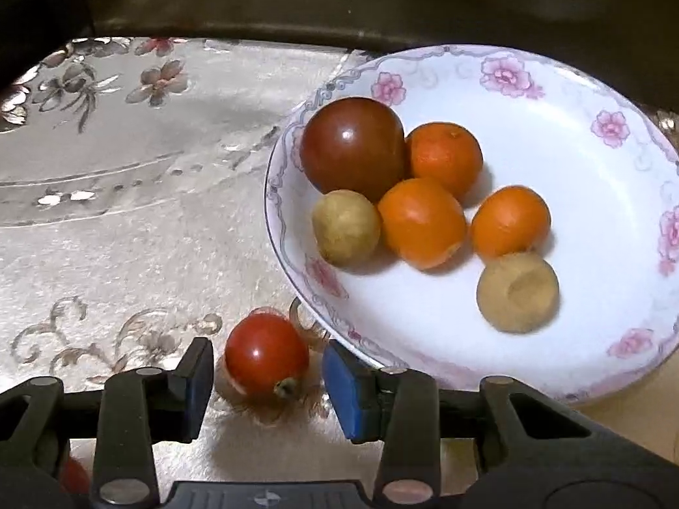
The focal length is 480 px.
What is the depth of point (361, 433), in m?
0.09
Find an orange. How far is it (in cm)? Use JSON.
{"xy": [424, 224], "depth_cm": 16.0}
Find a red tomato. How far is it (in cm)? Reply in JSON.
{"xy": [265, 354], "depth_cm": 15.0}
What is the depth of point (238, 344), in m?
0.15
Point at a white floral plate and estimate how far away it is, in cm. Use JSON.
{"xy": [627, 248], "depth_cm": 15.6}
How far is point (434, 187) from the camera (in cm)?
16.4
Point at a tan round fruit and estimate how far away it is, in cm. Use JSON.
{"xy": [345, 222], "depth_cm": 15.9}
